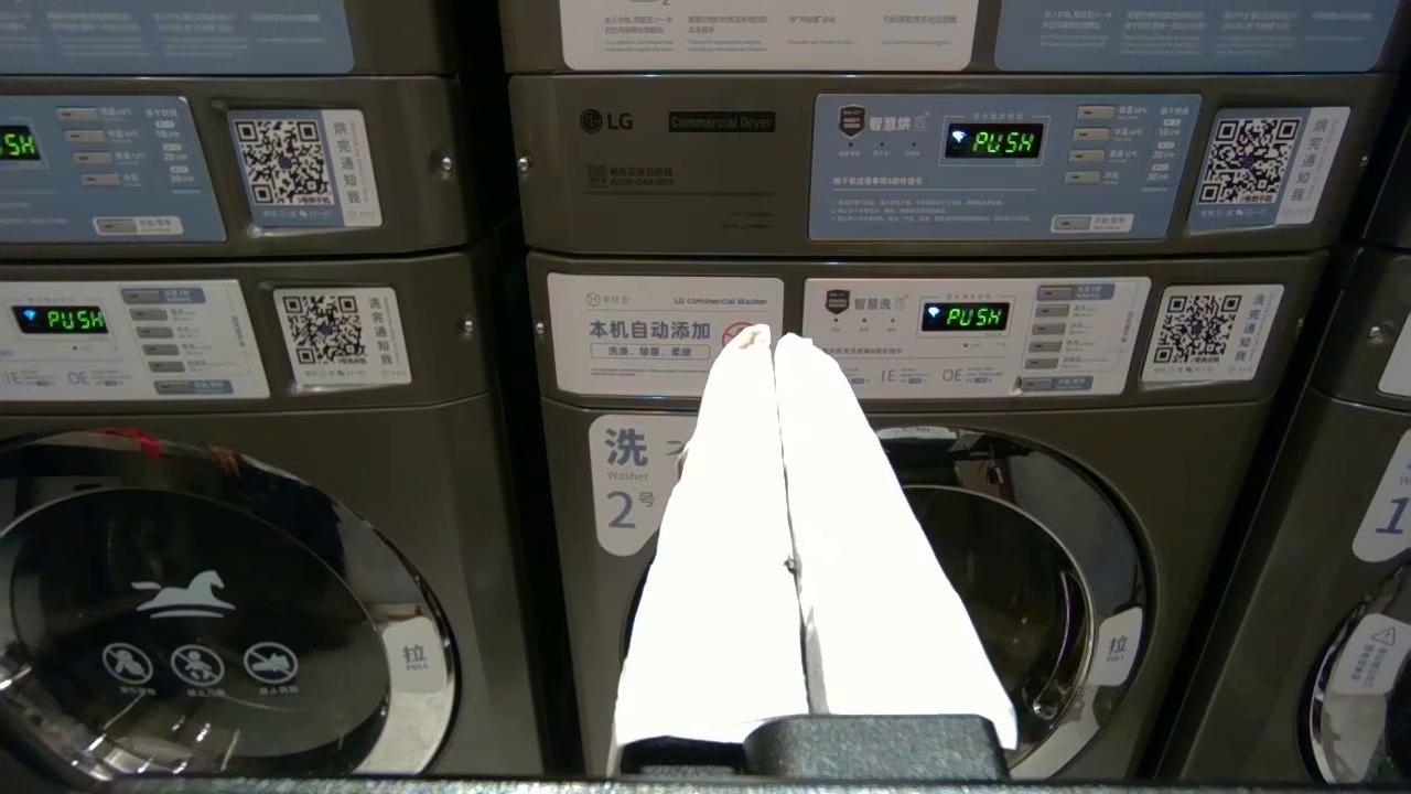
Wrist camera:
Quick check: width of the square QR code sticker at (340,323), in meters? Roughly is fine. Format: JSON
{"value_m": 0.10}
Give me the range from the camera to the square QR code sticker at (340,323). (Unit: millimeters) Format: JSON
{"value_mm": 594}
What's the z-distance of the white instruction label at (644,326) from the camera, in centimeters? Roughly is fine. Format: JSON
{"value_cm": 59}
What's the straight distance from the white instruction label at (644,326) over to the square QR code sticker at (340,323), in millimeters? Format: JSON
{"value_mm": 251}
